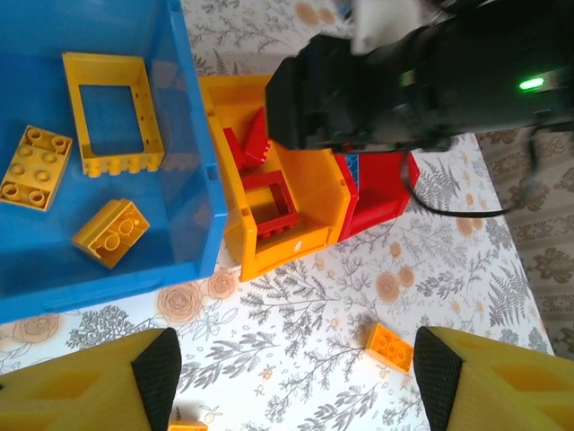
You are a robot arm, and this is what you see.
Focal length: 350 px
How does the arm need to move the fingertips, in the gripper frame, to reach the orange brick seen at (x=388, y=347)? Answer in m. No need to be exact.
right 0.11, down 0.24, forward 0.22
Estimate how much forward motion is left before the fingertips draw even with the blue bin seen at (x=192, y=170). Answer in m. No need to be exact.
0.17
Sideways, where's the blue bin seen at (x=192, y=170) compared to the fingertips? Answer in m. No need to be exact.
left 0.07
